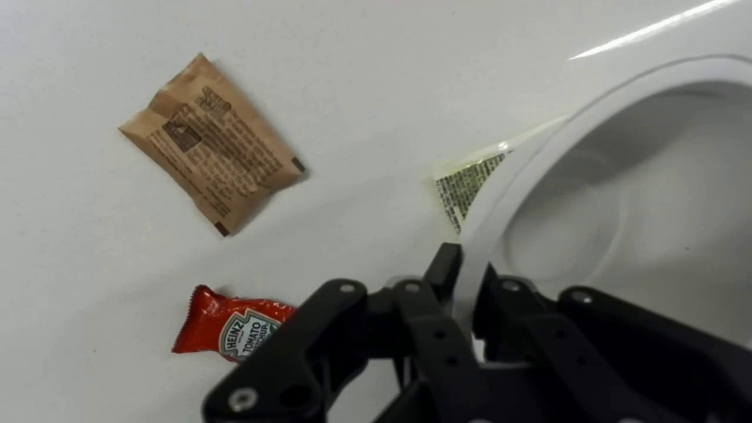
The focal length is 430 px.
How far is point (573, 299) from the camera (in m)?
0.120
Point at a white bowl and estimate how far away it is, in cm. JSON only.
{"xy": [612, 212], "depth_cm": 20.9}
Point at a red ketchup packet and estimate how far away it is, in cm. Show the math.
Pixel: (231, 324)
Opposite edges: (227, 358), (240, 298)
Size in the image = sqrt((240 - 227)^2 + (358 - 298)^2) = 61 px
Physical size ≈ 3.0 cm
Distance = focal length * physical size / size in the image = 430 * 3.0 / 61 = 21.1 cm
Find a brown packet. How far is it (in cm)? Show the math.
Pixel: (200, 130)
Opposite edges: (160, 90), (262, 199)
Size in the image = sqrt((262 - 160)^2 + (199 - 90)^2) = 149 px
Physical size ≈ 5.8 cm
Distance = focal length * physical size / size in the image = 430 * 5.8 / 149 = 16.7 cm
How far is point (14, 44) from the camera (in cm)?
16.7
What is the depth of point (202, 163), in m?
0.179
